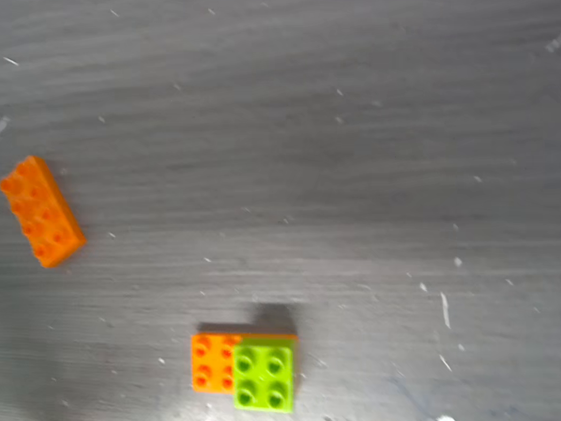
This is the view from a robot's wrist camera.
If the green square brick at x=265, y=374 stays put and the orange oblong brick at x=43, y=211 is nudged so they separate, which way is the orange oblong brick at x=43, y=211 nudged, left or right, as the camera sees it? Answer: Left
If a text caption were centered exactly between the orange oblong brick at x=43, y=211 and the orange base brick at x=211, y=363, on which side of the caption would the orange base brick at x=211, y=363 be: left or right? Answer: Right
If fog creeps into the image from the bottom edge, which of the green square brick at x=265, y=374 or the orange oblong brick at x=43, y=211 is swallowed first? Answer: The green square brick
A scanner reads this picture one horizontal line at a time, beginning with the bottom line. Which of the green square brick at x=265, y=374 or the orange oblong brick at x=43, y=211 does it reach first? Answer: The green square brick
